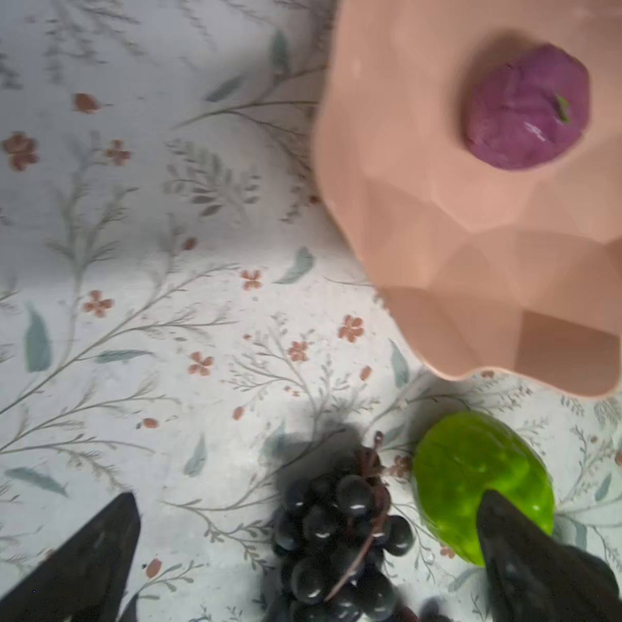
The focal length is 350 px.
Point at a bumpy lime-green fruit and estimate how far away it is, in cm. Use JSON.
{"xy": [473, 456], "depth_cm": 19.1}
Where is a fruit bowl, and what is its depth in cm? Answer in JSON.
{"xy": [518, 266], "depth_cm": 22.3}
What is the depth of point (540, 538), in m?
0.074
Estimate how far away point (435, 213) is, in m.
0.216
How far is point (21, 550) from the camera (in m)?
0.194
